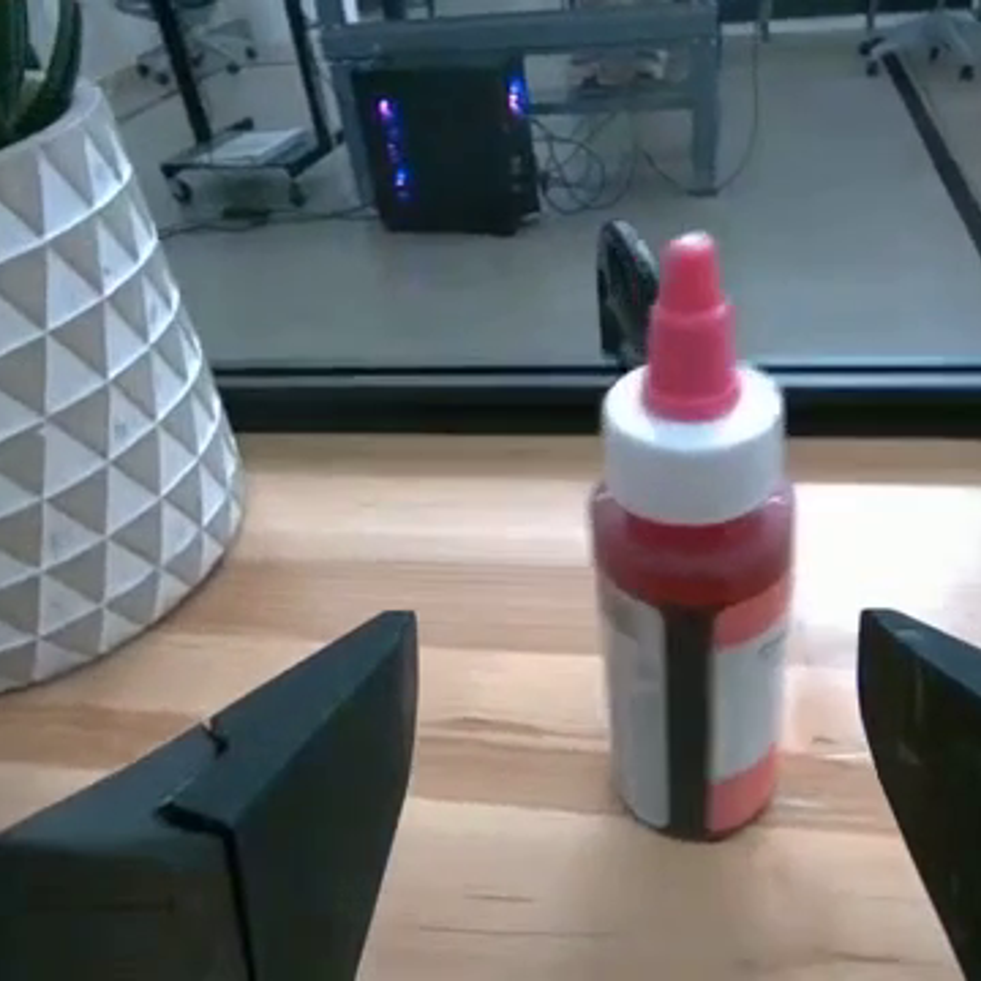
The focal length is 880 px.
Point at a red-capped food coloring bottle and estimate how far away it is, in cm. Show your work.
Location: (693, 500)
Edges: (592, 536), (791, 536)
Size in pixels = 791 - 592 = 199 px
Physical size ≈ 3.2 cm
Depth = focal length × physical size / size in pixels = 880 × 3.2 / 199 = 14.2 cm
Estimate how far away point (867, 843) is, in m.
0.177
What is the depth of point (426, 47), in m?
2.494
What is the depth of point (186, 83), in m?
3.219
